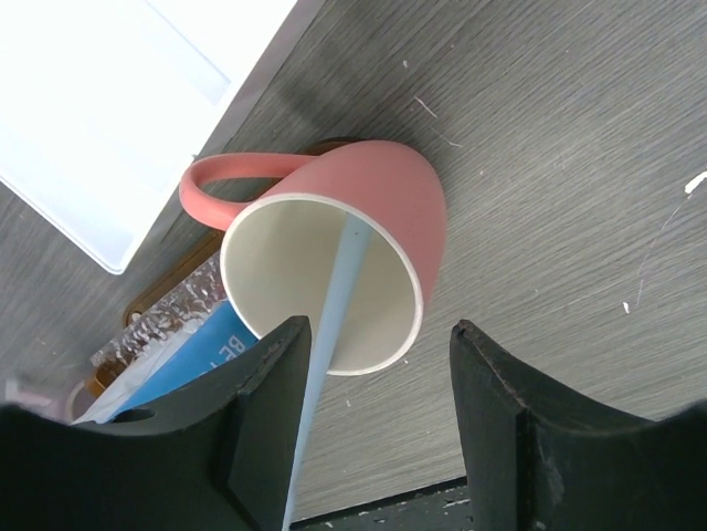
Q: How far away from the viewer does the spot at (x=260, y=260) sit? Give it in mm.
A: 207mm.
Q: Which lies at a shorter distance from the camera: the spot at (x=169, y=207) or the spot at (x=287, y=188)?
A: The spot at (x=287, y=188).
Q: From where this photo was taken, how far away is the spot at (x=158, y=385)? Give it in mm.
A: 209mm.
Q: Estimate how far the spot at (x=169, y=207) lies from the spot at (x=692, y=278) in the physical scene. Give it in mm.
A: 323mm.
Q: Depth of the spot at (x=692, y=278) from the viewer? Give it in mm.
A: 258mm.
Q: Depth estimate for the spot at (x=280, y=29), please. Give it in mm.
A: 230mm.
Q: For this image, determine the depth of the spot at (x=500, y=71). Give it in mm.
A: 240mm.
